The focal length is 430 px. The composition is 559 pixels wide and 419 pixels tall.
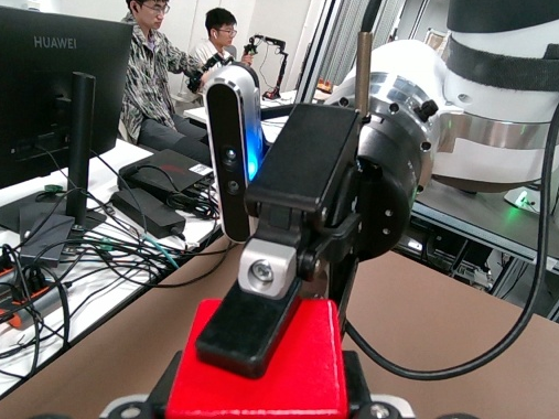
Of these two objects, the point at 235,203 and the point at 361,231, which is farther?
the point at 361,231

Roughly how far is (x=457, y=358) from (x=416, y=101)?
0.818m

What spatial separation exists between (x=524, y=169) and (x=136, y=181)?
1006 mm

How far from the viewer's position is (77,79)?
829 millimetres

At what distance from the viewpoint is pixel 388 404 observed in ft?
0.383

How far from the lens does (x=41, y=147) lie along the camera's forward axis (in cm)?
88.1

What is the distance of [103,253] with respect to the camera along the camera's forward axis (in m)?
0.874

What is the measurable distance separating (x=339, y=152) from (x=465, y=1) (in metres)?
0.158

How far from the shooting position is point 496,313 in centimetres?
115.7

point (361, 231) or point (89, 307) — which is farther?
point (89, 307)

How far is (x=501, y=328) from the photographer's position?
108.8 centimetres

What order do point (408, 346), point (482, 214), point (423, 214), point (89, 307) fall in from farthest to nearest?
point (482, 214) > point (423, 214) > point (408, 346) > point (89, 307)

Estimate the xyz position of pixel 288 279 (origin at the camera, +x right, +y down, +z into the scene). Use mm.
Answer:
(3, 23, 142)

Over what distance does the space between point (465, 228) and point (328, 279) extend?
1.828 m

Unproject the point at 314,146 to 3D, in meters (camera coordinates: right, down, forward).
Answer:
(0.014, -0.025, 0.172)

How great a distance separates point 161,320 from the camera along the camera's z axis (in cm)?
77.5

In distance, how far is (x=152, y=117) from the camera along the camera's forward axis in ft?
8.084

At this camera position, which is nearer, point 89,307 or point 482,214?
point 89,307

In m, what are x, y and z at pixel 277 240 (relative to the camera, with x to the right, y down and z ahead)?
(-0.001, 0.011, 0.150)

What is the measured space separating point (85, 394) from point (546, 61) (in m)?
0.656

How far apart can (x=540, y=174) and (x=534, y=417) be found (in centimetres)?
75.8

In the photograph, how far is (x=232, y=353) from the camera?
4.85 inches

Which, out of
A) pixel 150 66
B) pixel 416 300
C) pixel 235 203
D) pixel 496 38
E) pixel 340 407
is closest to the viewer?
pixel 340 407
